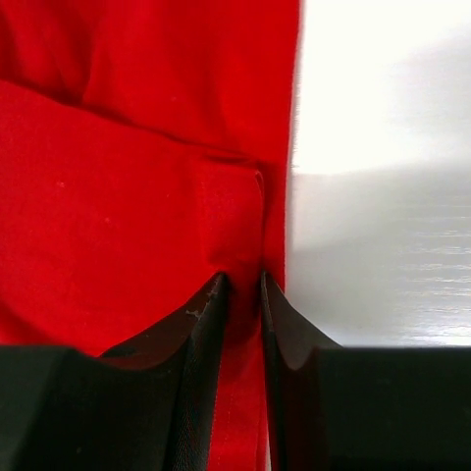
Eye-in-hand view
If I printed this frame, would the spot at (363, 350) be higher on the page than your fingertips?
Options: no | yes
no
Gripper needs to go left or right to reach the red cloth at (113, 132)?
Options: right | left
left
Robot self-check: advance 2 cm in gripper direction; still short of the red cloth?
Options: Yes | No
Yes
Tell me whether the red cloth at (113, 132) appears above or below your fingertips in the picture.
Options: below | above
above
